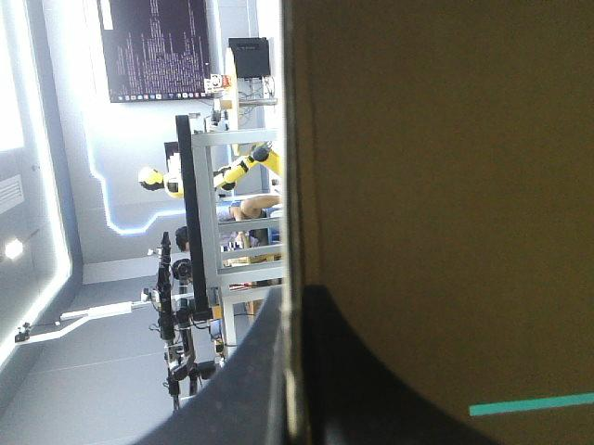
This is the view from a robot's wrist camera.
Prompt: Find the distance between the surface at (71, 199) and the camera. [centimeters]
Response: 477.1 cm

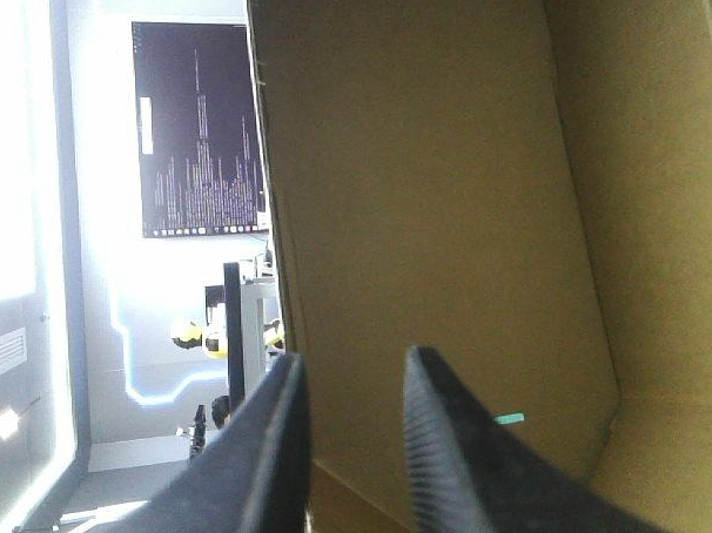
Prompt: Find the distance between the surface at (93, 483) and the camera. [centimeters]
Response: 472.6 cm

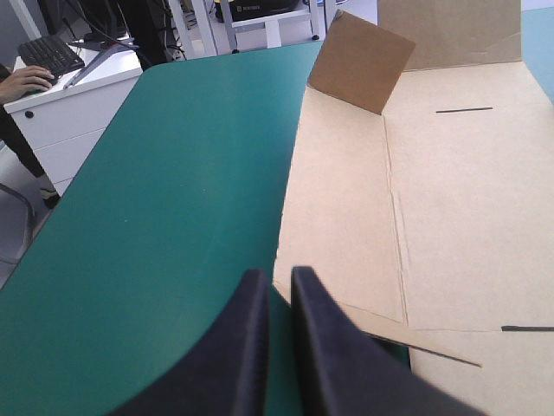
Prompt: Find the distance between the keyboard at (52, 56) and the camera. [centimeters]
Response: 114.9 cm

